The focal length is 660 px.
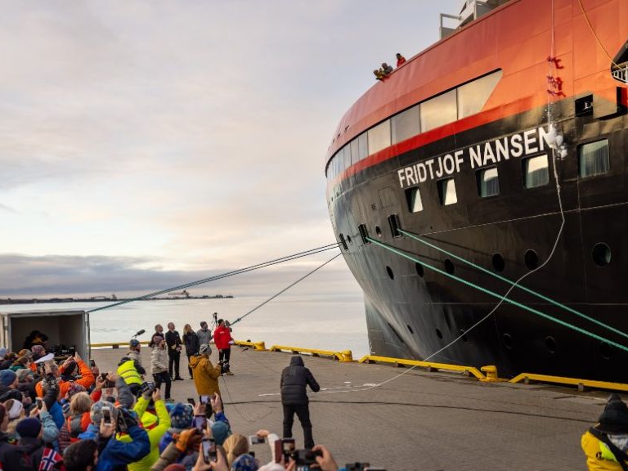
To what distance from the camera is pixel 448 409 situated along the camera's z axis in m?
11.6

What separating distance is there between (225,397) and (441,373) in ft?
17.8

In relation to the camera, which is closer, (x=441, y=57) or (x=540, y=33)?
(x=540, y=33)

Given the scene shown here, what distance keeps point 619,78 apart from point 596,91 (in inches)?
16.3

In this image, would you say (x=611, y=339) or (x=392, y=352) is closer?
(x=611, y=339)

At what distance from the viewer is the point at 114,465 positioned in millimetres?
4885

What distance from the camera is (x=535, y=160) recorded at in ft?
40.4

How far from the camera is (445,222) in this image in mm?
14535

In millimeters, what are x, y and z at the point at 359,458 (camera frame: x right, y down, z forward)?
(594, 2903, 8576)

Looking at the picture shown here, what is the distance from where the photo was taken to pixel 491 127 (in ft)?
42.4

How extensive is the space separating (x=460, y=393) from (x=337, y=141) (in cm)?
1013

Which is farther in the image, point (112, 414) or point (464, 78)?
point (464, 78)

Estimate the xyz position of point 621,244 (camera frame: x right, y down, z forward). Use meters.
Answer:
(5.24, 0.16, 11.00)

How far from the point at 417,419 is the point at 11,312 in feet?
38.7

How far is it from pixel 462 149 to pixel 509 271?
2701 mm

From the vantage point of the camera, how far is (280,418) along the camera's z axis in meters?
11.7

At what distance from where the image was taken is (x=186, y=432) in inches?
182

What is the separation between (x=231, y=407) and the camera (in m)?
13.0

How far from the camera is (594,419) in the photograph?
10123mm

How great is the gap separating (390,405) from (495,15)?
8.01 m

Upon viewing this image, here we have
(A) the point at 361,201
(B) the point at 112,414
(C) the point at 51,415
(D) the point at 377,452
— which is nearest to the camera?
(B) the point at 112,414

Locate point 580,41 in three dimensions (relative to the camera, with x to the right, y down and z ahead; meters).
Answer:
(4.74, -3.46, 11.55)

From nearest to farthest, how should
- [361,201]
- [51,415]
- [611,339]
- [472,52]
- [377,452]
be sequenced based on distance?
1. [51,415]
2. [377,452]
3. [611,339]
4. [472,52]
5. [361,201]
